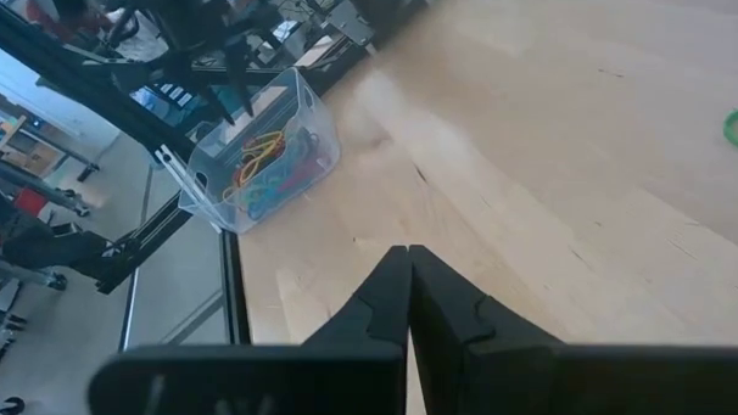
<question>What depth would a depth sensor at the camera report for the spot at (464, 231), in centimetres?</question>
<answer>31.0</answer>
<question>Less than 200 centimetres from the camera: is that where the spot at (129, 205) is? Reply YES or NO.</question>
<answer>NO</answer>
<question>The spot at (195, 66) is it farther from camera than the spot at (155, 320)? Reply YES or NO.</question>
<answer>NO</answer>
